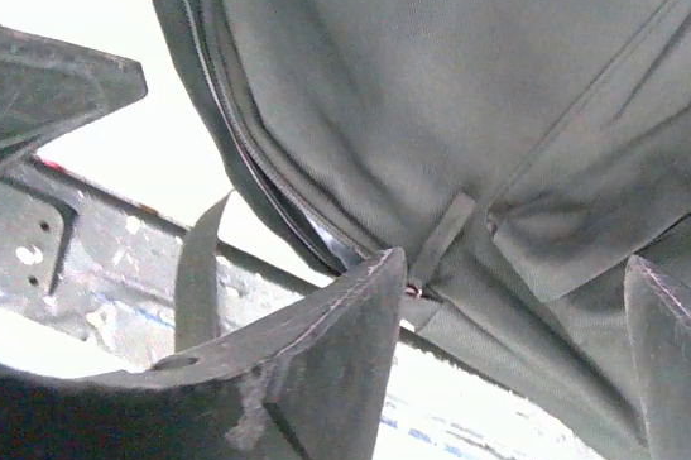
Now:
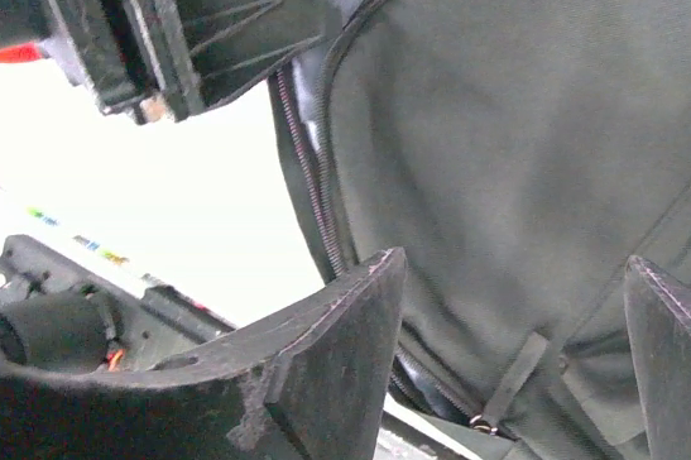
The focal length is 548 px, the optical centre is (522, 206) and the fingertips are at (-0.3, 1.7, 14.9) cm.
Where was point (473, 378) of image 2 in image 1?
[395, 242]
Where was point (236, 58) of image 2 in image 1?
out of view
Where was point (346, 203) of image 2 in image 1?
[238, 42]
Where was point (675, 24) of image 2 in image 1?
out of view
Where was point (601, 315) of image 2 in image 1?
[532, 174]
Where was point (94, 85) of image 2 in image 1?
out of view
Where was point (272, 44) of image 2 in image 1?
out of view
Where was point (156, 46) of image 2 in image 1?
out of view
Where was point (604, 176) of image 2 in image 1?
[540, 23]
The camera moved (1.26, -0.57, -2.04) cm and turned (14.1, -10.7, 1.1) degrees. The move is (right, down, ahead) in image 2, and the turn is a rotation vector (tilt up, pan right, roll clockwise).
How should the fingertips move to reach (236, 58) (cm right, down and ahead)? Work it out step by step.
Match in image 1: out of view, so can't triangulate
Depth ≈ 20.4 cm
Right of the camera = (x - centre x) · depth / focal length = (236 - 522) · 20.4 / 548 = -10.6 cm
Down from the camera = (y - centre y) · depth / focal length = (58 - 206) · 20.4 / 548 = -5.5 cm
Offset = (right, down, depth) - fingertips = (-10.6, -5.5, 20.4) - (-0.3, 1.7, 14.9) = (-10.3, -7.2, 5.5) cm
Between the fingers? no
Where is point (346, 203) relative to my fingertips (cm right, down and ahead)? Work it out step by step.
Match in image 1: (238, 42)
Lens distortion: too large to triangulate
Depth ≈ 29.1 cm
Right of the camera = (x - centre x) · depth / focal length = (346 - 522) · 29.1 / 548 = -9.3 cm
Down from the camera = (y - centre y) · depth / focal length = (203 - 206) · 29.1 / 548 = -0.2 cm
Offset = (right, down, depth) - fingertips = (-9.3, -0.2, 29.1) - (-0.3, 1.7, 14.9) = (-9.0, -1.9, 14.2) cm
Between the fingers? no
